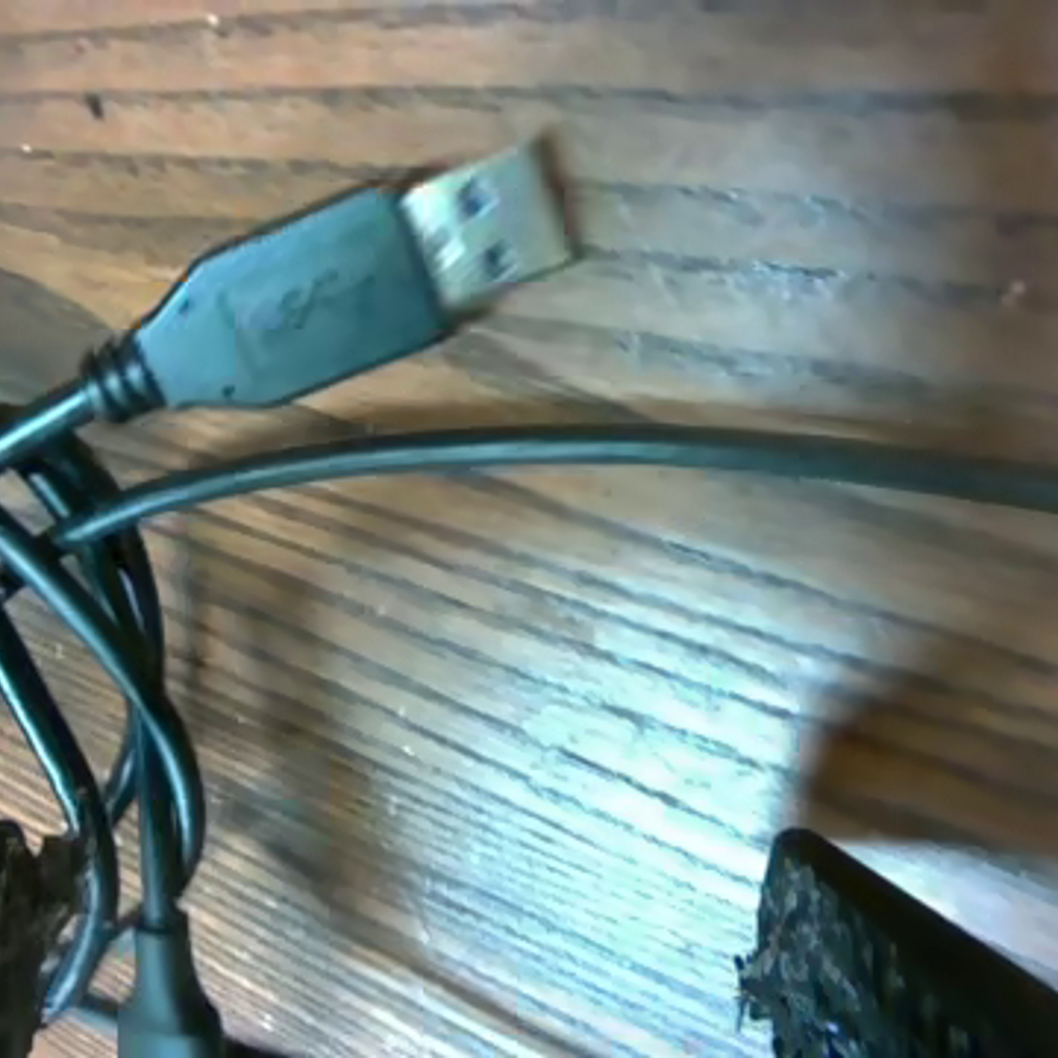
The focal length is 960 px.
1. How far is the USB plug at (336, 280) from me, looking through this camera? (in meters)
0.093 m
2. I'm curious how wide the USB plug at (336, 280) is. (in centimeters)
1.6 cm
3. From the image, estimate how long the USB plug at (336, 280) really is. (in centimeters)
4.9 cm
